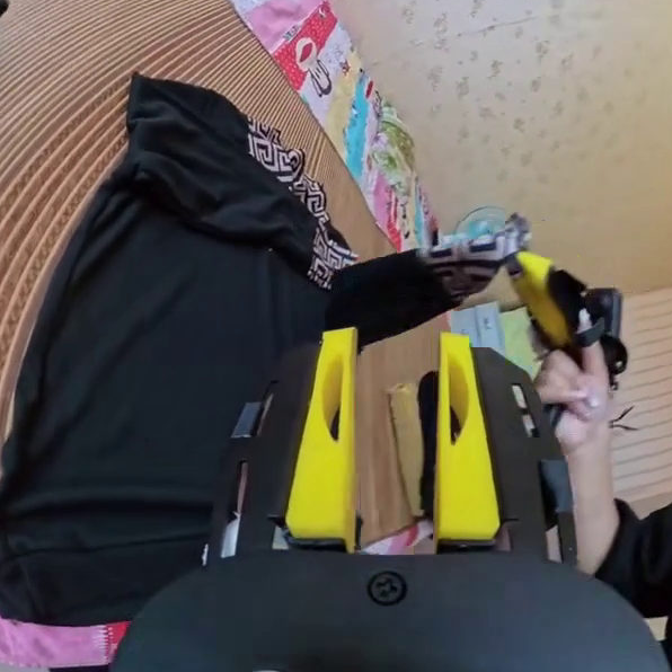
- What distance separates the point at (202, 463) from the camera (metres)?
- approximately 0.303 m
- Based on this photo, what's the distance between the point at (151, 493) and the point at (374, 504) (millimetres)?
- approximately 491 mm
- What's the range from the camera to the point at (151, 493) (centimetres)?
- approximately 24.4 cm
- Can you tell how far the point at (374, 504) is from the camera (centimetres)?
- approximately 61.2 cm
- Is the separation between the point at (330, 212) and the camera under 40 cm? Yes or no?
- no
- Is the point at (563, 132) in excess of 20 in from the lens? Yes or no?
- yes
